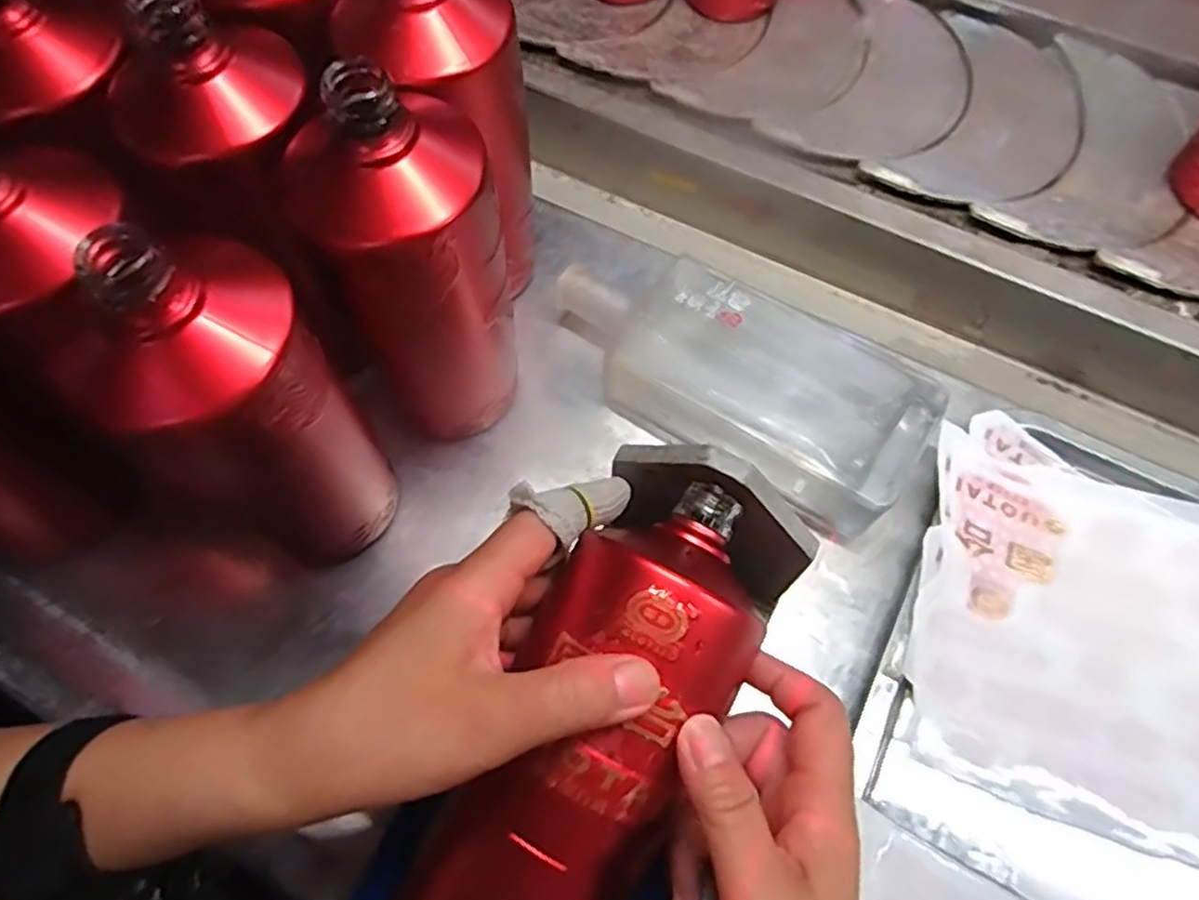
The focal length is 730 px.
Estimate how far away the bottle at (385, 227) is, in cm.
35.8
